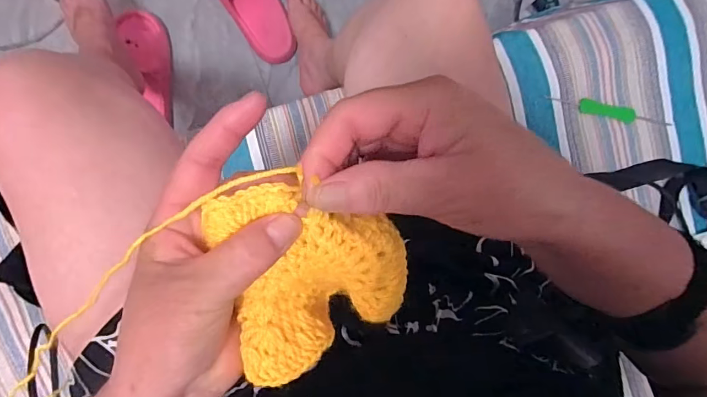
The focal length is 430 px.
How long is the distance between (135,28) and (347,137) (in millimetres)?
825

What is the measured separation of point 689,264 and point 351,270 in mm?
174

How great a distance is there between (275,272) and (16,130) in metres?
0.243

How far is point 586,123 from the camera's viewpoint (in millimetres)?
468

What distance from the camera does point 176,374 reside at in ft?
0.604

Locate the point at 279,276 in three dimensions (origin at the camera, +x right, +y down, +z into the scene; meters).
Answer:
(-0.035, 0.037, 0.204)

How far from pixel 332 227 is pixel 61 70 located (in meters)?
0.273

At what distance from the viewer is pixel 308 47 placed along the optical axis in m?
0.738

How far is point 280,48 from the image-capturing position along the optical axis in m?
0.893

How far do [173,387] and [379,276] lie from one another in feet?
0.341

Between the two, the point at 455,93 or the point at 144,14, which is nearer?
the point at 455,93

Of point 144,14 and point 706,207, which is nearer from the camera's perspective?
point 706,207

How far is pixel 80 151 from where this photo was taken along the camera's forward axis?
0.325m

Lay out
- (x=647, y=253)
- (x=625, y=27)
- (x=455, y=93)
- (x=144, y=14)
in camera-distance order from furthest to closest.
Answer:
(x=144, y=14) > (x=625, y=27) > (x=647, y=253) > (x=455, y=93)

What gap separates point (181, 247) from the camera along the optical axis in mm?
196

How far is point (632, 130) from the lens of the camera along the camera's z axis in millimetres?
475

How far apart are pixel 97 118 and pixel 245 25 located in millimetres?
612

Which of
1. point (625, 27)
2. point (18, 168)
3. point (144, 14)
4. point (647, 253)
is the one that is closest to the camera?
point (647, 253)

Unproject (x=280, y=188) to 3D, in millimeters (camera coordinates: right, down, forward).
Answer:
(-32, -5, 188)

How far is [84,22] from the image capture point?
690 mm

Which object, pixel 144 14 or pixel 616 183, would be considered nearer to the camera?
pixel 616 183

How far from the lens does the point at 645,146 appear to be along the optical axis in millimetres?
480

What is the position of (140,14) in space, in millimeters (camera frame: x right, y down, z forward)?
(-423, -364, 851)
